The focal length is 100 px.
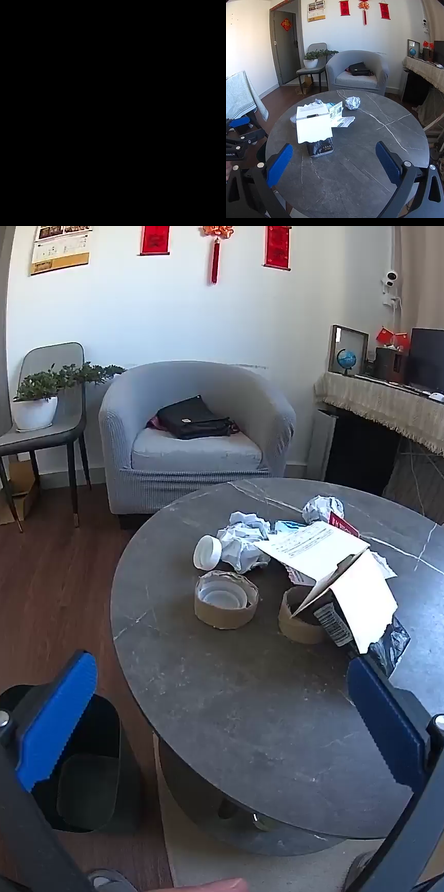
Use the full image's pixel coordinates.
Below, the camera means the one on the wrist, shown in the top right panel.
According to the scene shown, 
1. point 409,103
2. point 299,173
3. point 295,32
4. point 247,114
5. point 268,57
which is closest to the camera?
point 299,173

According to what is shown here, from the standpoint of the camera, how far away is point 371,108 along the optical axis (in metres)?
0.347

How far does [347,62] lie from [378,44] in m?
0.588

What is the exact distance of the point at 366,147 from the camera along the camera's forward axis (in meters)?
0.217

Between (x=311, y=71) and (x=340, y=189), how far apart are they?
1.386m

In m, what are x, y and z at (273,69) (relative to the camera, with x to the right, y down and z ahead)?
(-1.407, -0.918, 1.960)

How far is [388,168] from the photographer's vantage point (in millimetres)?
73

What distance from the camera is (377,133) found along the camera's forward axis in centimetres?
25.0

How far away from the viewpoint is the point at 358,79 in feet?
3.561

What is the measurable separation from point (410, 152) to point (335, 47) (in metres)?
1.697

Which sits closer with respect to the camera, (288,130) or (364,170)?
(364,170)

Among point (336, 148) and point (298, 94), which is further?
point (298, 94)

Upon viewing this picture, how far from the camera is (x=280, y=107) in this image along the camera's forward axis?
140.0 cm

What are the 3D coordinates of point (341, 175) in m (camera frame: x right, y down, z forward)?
(0.012, 0.125, 0.166)

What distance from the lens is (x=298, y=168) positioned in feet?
0.583

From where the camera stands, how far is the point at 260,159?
441 millimetres

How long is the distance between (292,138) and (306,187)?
0.458 feet
